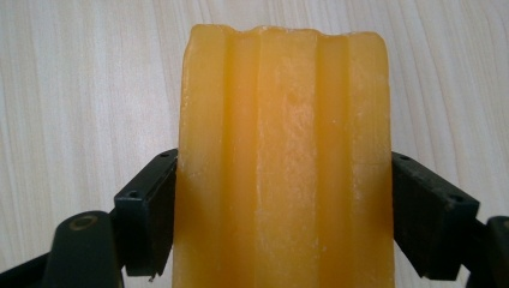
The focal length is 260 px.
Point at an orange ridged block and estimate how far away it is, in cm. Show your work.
Pixel: (283, 201)
Endpoints: (179, 156), (389, 156)
Size in the image = 389 − 179 = 210 px
True size ≈ 6.5 cm
Depth = focal length × true size / size in the image = 260 × 6.5 / 210 = 8.0 cm
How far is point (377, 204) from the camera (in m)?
0.08
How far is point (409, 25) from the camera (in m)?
0.18
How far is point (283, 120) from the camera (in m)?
0.08
